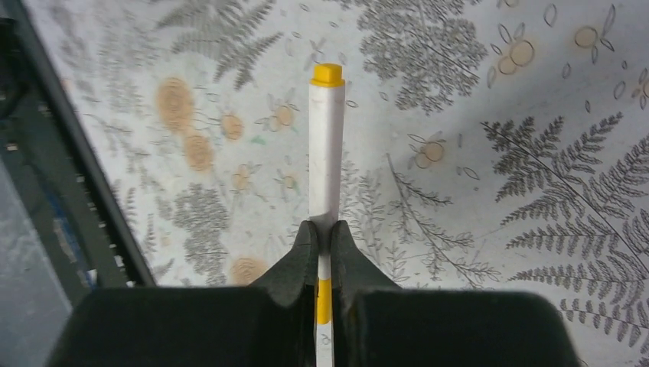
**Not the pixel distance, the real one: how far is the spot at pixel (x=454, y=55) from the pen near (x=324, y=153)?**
Roughly 9.2 centimetres in a straight line.

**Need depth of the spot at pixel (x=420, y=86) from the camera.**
Roughly 17.4 centimetres from the viewpoint.

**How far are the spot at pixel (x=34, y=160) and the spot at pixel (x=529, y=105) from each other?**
Looks like 44.3 centimetres.

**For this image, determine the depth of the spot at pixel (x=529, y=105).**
Somewhere near 15.5 centimetres.

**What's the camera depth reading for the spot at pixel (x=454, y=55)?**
Somewhere near 16.4 centimetres.

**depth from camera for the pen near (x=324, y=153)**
I'd estimate 12.6 centimetres.

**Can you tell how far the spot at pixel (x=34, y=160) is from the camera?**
Somewhere near 34.2 centimetres.

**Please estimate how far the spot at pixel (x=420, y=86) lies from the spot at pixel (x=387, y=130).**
2.9 centimetres

